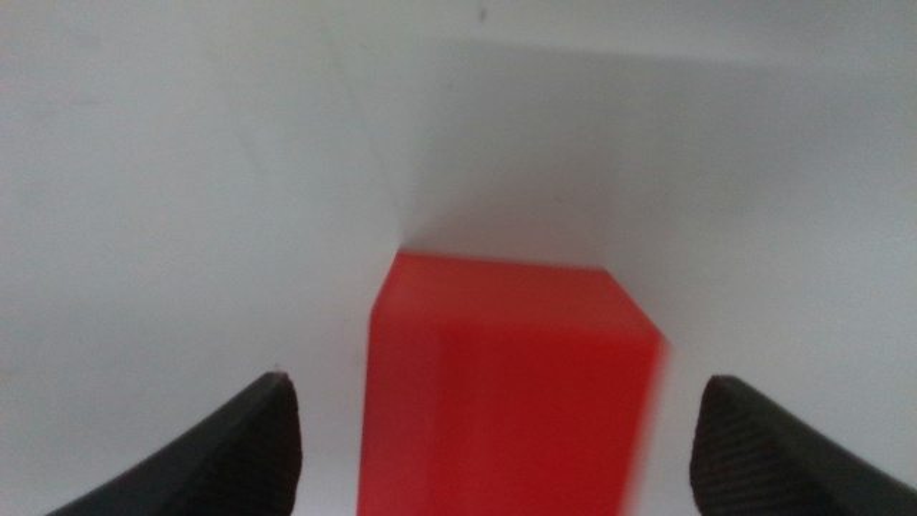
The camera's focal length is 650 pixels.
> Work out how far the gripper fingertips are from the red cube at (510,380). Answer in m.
0.012
